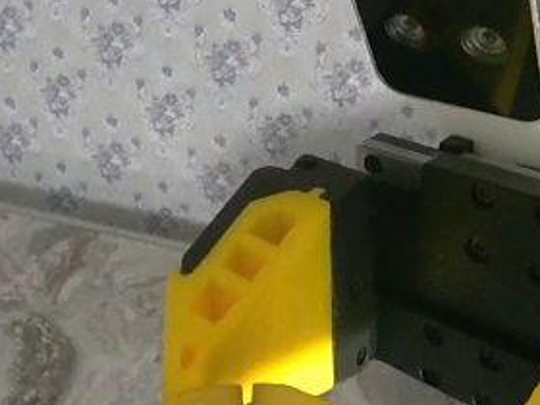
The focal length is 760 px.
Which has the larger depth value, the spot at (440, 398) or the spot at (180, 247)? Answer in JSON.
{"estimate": "spot at (180, 247)"}
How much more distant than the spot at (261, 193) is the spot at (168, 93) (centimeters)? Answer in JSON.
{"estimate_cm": 55.1}
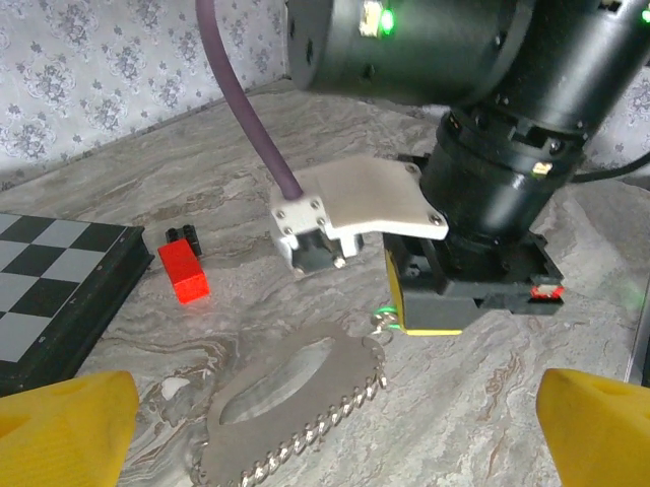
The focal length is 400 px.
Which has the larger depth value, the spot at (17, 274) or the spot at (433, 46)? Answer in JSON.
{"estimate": "spot at (17, 274)"}
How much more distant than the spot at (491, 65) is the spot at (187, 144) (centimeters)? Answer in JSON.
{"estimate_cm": 50.2}
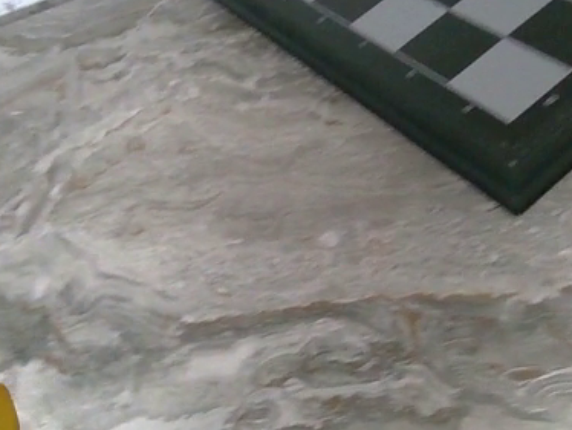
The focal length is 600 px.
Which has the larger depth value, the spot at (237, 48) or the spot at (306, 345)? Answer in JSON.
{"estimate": "spot at (237, 48)"}
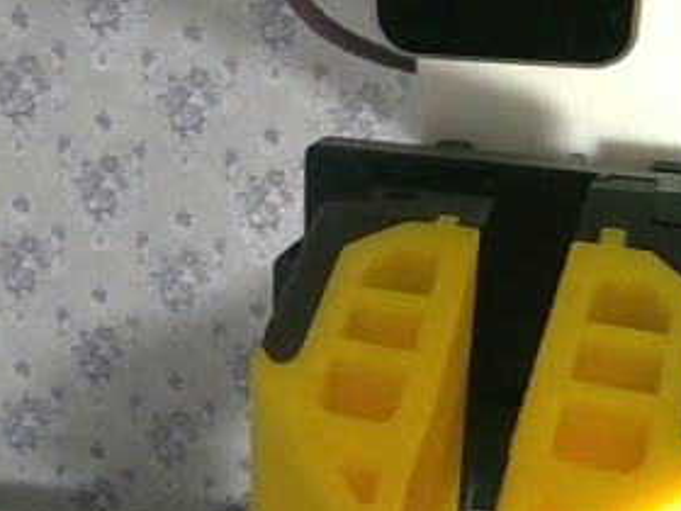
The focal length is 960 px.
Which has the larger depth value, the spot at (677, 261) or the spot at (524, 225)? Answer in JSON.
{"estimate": "spot at (524, 225)"}
